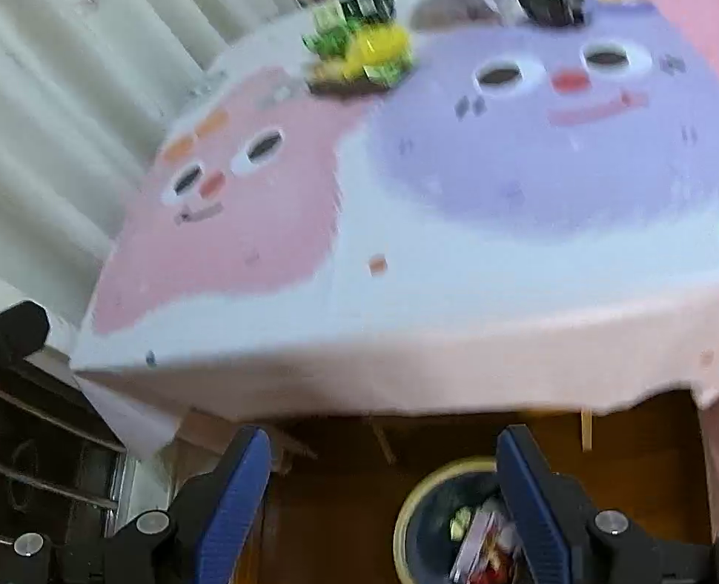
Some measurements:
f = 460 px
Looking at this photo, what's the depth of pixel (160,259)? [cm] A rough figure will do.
~46 cm.
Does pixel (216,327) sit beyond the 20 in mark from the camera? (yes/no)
No.
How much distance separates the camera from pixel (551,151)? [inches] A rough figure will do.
~12 in.
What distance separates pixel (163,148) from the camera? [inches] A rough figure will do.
~24 in.
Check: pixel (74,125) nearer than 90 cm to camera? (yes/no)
Yes.
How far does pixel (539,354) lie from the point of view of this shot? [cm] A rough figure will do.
~28 cm.
